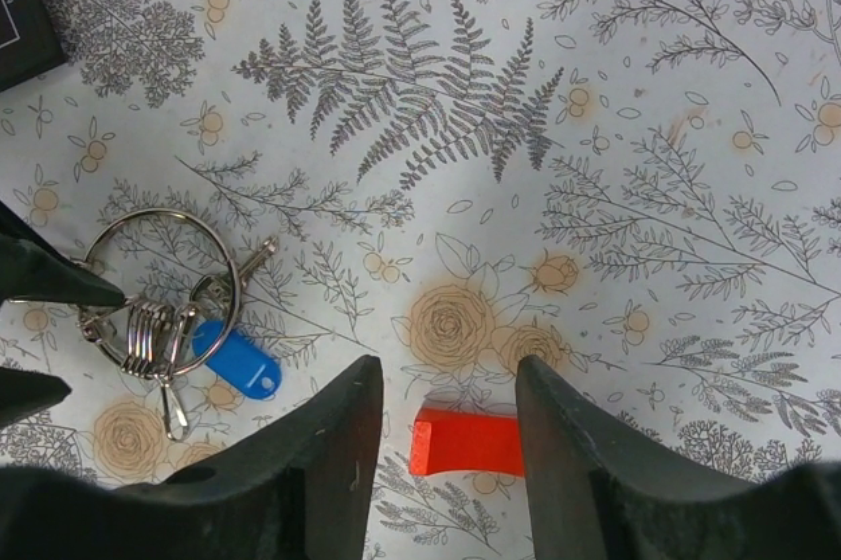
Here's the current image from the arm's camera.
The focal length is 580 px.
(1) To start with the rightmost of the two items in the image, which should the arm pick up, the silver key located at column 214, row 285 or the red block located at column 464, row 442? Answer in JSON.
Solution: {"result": "the red block"}
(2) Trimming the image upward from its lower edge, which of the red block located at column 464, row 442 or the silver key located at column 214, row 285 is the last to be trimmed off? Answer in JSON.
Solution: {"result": "the silver key"}
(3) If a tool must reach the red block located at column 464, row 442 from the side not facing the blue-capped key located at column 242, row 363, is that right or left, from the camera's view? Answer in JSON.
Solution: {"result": "right"}
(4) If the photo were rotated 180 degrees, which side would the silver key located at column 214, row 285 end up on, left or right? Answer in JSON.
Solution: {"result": "right"}
